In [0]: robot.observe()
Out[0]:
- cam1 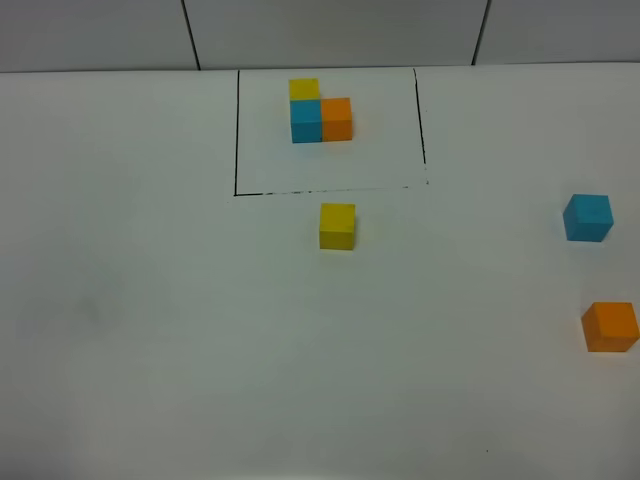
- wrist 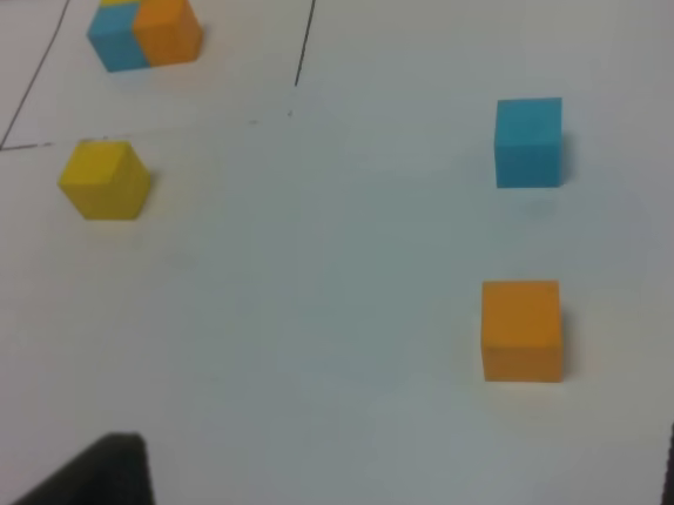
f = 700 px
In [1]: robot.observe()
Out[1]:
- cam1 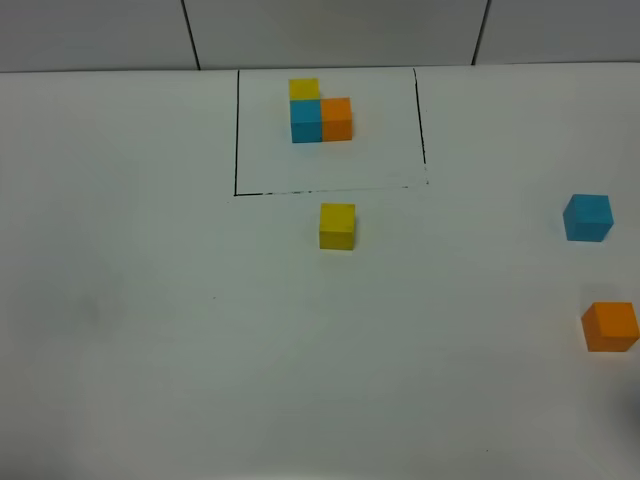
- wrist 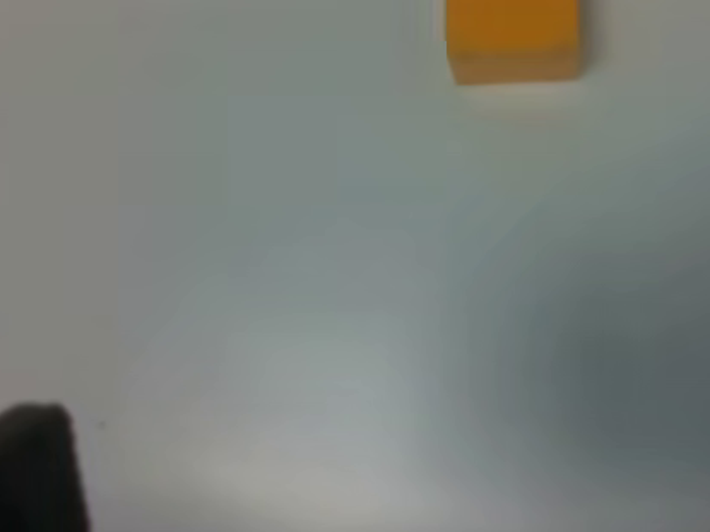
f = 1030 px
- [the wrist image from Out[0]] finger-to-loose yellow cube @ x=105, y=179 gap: 425 millimetres
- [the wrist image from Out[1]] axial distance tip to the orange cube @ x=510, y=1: 206 millimetres
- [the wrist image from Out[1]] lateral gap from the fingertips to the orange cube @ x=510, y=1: 16 millimetres to the right
